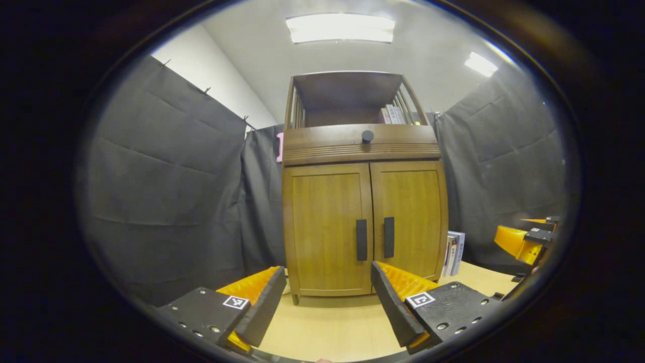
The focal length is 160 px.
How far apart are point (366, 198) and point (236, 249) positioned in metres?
0.873

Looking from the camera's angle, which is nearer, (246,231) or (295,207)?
(295,207)

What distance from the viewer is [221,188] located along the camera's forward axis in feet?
2.680

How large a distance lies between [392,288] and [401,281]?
11mm

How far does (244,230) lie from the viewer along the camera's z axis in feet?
3.020

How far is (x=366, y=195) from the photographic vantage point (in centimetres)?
38.4

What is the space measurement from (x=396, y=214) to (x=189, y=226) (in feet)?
2.822

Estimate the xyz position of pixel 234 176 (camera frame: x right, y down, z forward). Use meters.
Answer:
(-0.567, -0.056, 0.935)

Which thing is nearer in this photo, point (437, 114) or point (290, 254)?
point (290, 254)

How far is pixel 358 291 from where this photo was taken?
34.9 cm

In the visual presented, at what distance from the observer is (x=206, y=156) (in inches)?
28.58

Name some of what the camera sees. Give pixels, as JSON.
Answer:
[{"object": "light wooden table", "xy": [327, 333]}]

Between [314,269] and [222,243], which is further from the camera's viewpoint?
[222,243]

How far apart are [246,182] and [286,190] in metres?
0.731

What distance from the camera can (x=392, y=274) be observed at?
10.0cm

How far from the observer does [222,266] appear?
26.40 inches

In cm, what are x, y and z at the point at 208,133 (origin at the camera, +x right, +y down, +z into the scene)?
(-66.2, -33.1, 73.0)

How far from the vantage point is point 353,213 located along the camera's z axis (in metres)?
0.379
